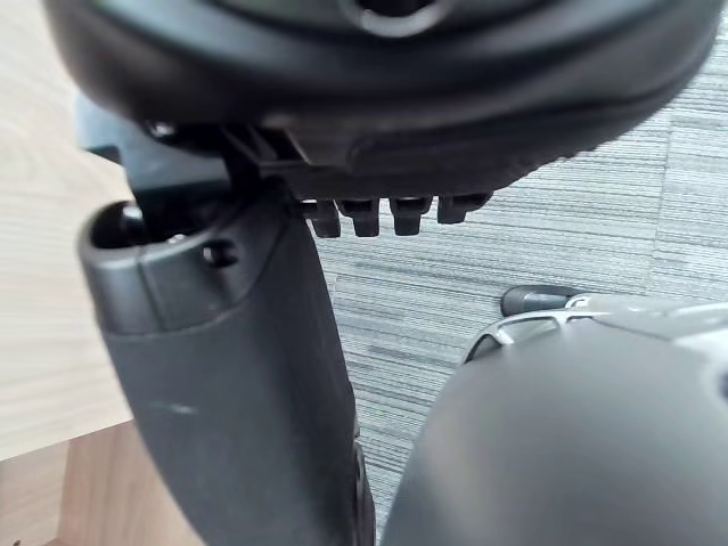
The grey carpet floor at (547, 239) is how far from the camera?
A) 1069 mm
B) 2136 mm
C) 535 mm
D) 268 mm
C)
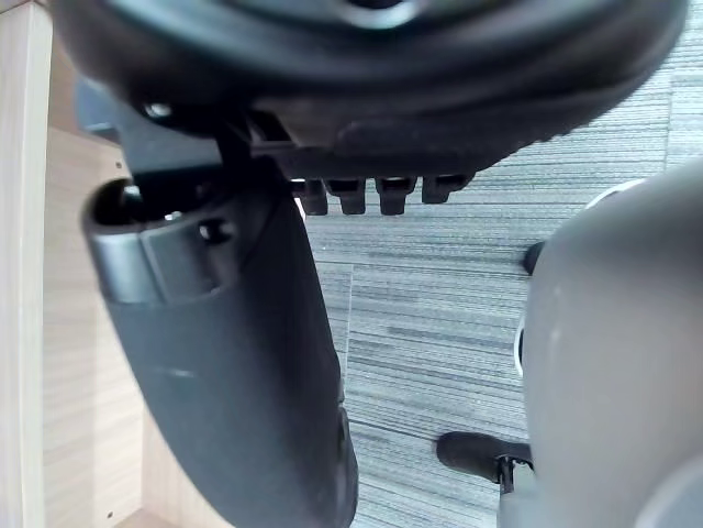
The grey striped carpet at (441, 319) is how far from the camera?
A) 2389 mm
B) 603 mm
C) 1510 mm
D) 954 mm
B)
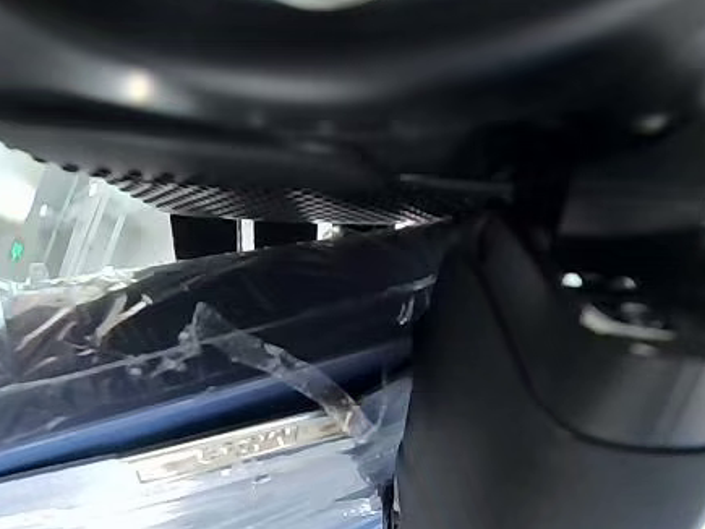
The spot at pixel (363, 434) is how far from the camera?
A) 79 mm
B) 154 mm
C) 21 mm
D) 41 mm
A)
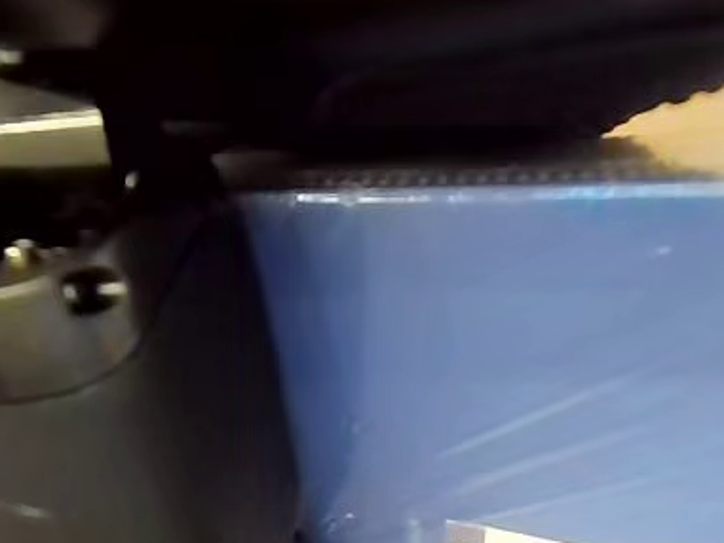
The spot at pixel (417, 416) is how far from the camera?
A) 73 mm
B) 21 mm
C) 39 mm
A)
